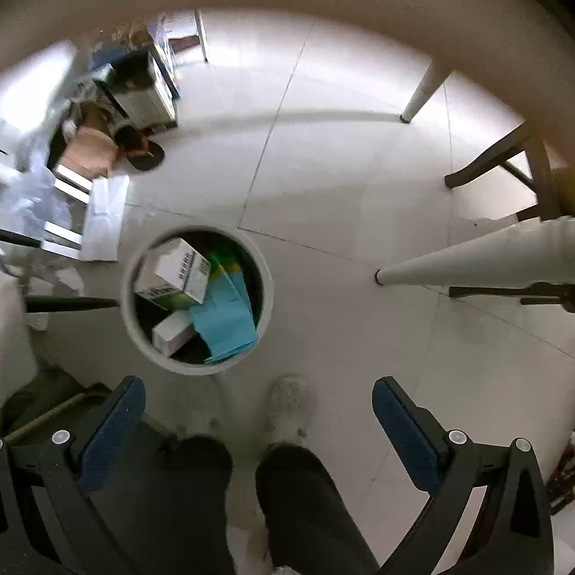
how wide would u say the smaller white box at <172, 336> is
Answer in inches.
2.2 inches
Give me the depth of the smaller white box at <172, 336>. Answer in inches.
16.4 inches
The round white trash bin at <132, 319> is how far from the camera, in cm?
43.2 centimetres
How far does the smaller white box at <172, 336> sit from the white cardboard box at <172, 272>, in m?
0.107 metres
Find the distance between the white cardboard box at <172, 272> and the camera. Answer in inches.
14.8 inches
